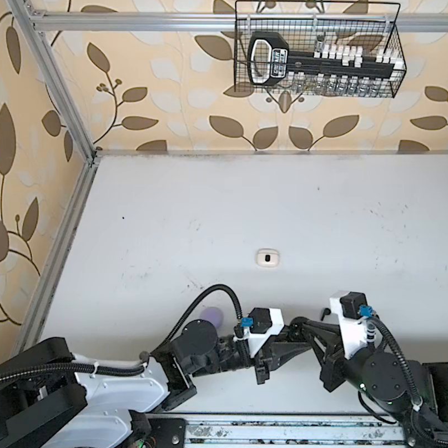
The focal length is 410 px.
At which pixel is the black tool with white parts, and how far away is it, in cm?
(270, 63), 85.7 cm
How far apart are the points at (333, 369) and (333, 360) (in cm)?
1.6
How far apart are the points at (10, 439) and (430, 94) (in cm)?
112.8
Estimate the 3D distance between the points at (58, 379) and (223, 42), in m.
0.79
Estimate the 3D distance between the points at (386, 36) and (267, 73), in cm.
30.4
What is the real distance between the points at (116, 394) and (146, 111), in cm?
81.1
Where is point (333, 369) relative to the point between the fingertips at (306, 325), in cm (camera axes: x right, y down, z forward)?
2.7, 3.0, -10.3
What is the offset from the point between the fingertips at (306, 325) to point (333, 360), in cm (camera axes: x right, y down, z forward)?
2.6, 1.5, -10.8
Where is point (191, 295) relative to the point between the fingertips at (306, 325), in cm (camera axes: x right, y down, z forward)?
-19.8, -4.3, 2.9
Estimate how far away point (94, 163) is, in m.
1.24
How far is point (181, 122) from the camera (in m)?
1.18
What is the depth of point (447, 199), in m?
1.12
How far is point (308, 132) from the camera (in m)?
1.21
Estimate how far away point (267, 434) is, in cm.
76.7
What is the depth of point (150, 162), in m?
1.22
